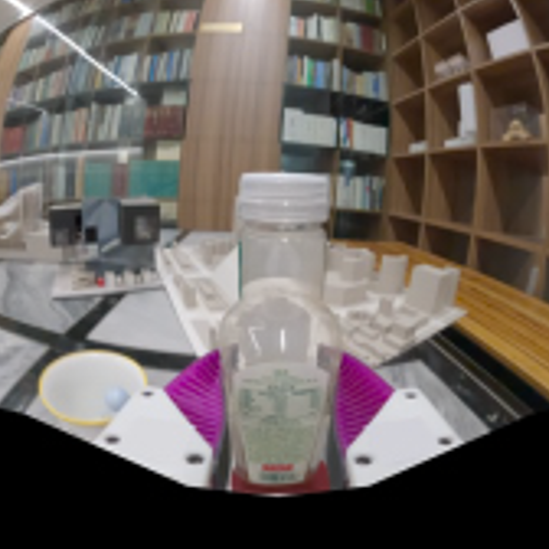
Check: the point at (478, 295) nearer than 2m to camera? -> Yep
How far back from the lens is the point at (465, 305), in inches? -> 32.2in
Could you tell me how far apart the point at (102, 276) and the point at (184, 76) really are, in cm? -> 199.1cm
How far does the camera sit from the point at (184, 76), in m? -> 1.794m
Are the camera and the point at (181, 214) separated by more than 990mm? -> Yep
